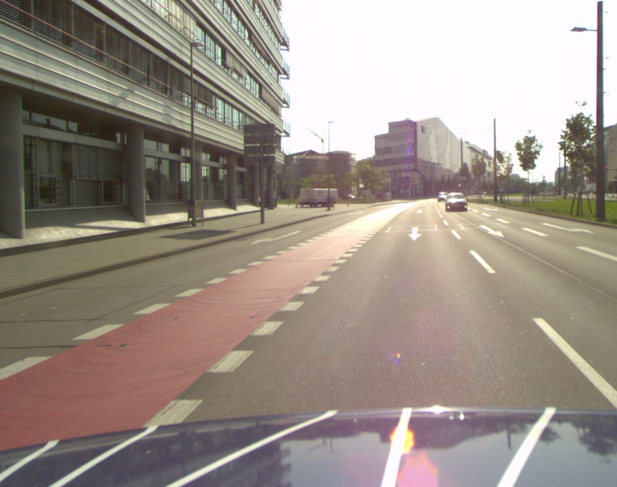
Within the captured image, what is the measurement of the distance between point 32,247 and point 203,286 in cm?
693

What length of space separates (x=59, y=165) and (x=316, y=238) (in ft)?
28.7

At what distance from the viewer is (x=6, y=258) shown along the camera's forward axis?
12865 millimetres

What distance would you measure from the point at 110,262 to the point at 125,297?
423 centimetres

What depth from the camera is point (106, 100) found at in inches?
615

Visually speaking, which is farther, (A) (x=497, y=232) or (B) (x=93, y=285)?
(A) (x=497, y=232)

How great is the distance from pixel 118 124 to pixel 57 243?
572 centimetres

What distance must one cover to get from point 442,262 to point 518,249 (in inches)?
107

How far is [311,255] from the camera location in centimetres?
1239

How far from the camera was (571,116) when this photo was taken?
62.3ft

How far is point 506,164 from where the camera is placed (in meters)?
40.4

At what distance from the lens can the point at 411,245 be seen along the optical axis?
13.0 metres

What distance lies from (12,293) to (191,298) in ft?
10.9

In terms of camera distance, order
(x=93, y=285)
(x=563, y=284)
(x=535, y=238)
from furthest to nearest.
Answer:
(x=535, y=238) → (x=93, y=285) → (x=563, y=284)

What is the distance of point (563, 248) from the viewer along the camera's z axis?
10321 mm

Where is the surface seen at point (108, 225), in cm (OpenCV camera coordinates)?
(-674, -75, 1724)

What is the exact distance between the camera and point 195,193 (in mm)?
22053

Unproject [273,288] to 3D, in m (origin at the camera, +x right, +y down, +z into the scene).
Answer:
(-0.51, 0.80, 8.29)

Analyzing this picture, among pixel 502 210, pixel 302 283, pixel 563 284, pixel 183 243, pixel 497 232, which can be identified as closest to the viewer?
pixel 563 284

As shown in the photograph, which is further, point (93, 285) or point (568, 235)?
point (568, 235)

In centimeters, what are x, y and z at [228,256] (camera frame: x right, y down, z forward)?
(-211, 30, 1348)

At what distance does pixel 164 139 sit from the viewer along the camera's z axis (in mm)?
22508

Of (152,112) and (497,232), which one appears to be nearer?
(497,232)
